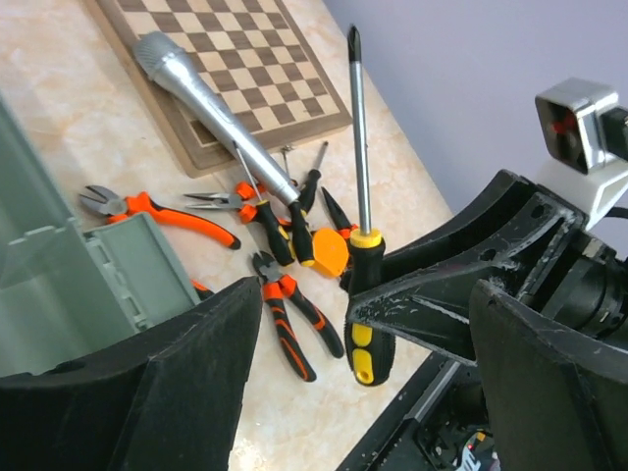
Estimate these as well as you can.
### depth from camera for the surface at [568, 261]
No need to be exact. Tell me briefly.
Maybe 20cm.

### Is the surface at [324, 422] more than 100cm from where the picture was taken? (Y/N)
N

### Quick one: depth of the surface at [434, 333]? No need to be exact. Tell me briefly.
23cm from the camera.

### How far does the camera sit from the surface at [316, 200]? No need to be exact. Tell me briefly.
60cm.

### Estimate the camera's range to the surface at [170, 413]. No need to be exact. Tell me briefly.
About 8cm from the camera.

### Camera distance of the surface at [536, 43]? No need to be exact. Tell me briefly.
Looks like 62cm.

### Let me know whether the surface at [210, 177] is farther from the camera than 93cm. (Y/N)
N

